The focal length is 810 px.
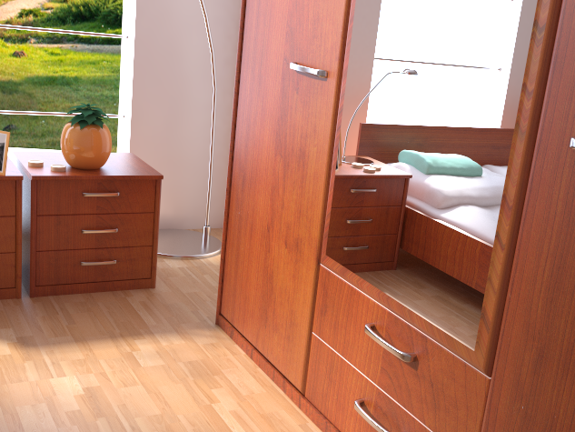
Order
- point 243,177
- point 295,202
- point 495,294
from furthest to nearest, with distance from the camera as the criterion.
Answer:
point 243,177 → point 295,202 → point 495,294

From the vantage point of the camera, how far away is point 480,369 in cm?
154

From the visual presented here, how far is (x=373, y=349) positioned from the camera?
1882 millimetres

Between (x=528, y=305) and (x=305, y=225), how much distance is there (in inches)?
33.0

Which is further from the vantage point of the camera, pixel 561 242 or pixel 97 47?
pixel 97 47

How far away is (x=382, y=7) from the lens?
1789mm

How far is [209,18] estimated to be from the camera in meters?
3.54

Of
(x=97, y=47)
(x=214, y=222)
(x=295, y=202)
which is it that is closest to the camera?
(x=295, y=202)

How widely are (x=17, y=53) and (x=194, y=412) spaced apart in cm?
360

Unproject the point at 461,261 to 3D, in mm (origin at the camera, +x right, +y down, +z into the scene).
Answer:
(344, 89, 1566)

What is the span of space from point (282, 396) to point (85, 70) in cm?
350

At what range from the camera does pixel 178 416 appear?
2.11m

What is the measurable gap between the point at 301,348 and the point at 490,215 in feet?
2.84

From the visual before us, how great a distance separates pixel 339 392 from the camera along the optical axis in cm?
203

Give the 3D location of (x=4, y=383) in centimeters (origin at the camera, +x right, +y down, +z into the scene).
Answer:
(-76, 45, 221)

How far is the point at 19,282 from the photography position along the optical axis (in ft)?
9.07

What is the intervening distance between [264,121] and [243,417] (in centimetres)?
84

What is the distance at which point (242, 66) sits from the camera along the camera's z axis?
8.13 ft

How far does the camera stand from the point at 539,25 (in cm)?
138

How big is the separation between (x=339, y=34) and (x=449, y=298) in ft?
2.41

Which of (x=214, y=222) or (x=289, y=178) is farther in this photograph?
(x=214, y=222)

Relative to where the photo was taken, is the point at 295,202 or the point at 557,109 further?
the point at 295,202

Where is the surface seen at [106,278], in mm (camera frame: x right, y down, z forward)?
(-640, 224, 2906)
